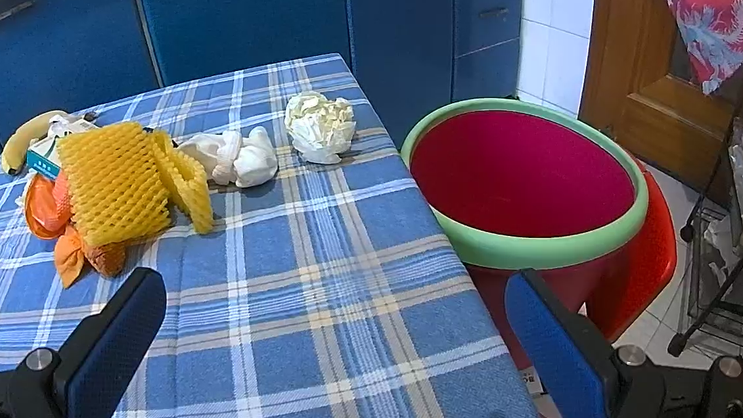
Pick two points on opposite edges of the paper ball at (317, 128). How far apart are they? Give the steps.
Physical size ≈ 5.8 cm
Endpoints: (308, 161), (326, 98)
Apparent size = sqrt((326 - 308)^2 + (161 - 98)^2) = 66 px
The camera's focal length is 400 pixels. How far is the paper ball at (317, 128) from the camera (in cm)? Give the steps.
Distance from the camera = focal length * physical size / apparent size = 400 * 5.8 / 66 = 35.2 cm
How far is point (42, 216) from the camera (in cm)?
27.1
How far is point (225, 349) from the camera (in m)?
0.20
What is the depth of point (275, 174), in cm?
34.2
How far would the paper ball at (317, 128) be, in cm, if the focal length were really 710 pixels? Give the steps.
Distance from the camera = focal length * physical size / apparent size = 710 * 5.8 / 66 = 62.4 cm
